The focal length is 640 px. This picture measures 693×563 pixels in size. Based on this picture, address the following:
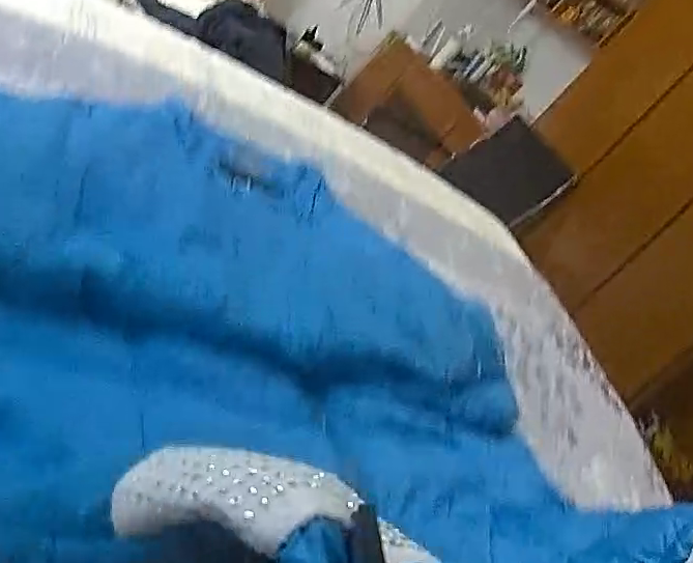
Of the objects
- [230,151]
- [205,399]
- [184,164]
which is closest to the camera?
[205,399]

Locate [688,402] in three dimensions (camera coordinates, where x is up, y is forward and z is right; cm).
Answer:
(-35.3, 183.1, 110.9)

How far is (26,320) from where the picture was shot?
0.275m

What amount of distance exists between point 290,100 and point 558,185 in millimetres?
1432

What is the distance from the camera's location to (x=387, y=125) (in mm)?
2278

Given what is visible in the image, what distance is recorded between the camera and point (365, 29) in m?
3.125

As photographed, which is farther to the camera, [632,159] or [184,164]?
[632,159]

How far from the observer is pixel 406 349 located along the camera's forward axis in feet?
1.463

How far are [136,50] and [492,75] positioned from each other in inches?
115.92

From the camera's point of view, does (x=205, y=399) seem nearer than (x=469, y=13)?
Yes

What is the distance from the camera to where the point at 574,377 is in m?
0.827

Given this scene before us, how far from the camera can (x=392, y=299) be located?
48.3cm

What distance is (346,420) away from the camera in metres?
0.378

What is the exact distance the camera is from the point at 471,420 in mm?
476

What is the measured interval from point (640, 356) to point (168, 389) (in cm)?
173.9

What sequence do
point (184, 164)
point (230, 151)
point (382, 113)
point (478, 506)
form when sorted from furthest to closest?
1. point (382, 113)
2. point (230, 151)
3. point (184, 164)
4. point (478, 506)

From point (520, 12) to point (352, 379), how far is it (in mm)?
3343

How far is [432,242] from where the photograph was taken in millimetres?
803

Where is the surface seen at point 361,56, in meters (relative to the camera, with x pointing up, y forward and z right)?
(1.188, 3.229, 0.084)

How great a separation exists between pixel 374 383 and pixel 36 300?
223 millimetres

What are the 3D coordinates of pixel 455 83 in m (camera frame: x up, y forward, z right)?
(0.966, 2.973, 0.525)

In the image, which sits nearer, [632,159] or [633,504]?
[633,504]

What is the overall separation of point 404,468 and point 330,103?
2910 millimetres
